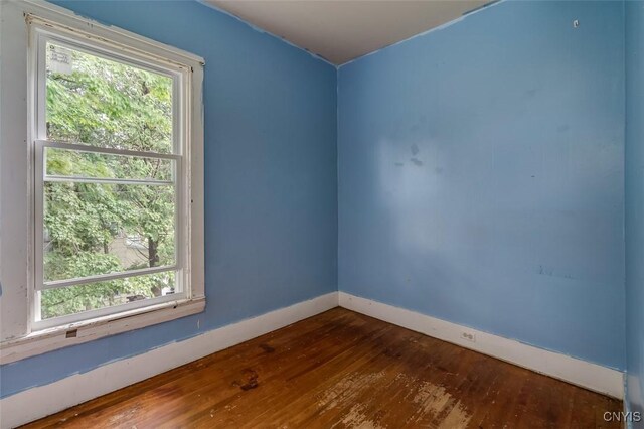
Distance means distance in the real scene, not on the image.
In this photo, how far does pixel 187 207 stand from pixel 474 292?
2.31 meters

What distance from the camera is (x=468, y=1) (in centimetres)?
214

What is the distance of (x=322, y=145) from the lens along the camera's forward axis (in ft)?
10.1

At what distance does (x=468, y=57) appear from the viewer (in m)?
2.31

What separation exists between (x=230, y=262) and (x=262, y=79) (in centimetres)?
160

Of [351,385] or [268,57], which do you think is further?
[268,57]

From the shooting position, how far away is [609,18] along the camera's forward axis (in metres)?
1.75

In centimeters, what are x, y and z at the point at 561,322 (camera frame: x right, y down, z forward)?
(161, 72, 193)

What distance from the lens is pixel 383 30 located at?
99.3 inches

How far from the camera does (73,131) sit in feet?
5.51

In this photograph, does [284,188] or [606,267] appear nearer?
[606,267]

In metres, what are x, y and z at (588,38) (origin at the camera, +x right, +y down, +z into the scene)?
(1.68, -1.11, 1.82)

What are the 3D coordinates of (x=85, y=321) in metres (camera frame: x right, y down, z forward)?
(-1.39, 0.63, 1.69)

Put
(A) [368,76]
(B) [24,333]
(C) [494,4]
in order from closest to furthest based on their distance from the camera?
(B) [24,333]
(C) [494,4]
(A) [368,76]

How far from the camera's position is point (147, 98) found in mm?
1969

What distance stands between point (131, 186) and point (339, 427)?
1.90 metres

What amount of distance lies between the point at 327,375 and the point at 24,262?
186 centimetres

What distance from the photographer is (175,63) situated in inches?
79.5

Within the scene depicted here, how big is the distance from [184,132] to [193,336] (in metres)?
1.50

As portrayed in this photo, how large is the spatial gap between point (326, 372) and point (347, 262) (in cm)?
137

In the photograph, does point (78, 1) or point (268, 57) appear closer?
point (78, 1)

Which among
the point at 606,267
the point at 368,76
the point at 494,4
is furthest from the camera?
the point at 368,76

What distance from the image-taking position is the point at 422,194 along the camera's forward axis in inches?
102
